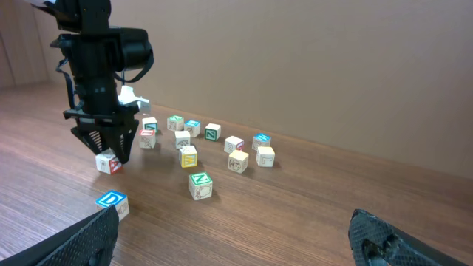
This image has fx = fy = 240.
will need to grip the pale block near [239, 157], how wide is it
Report lengths in cm. No need to be exact.
Answer: ~4 cm
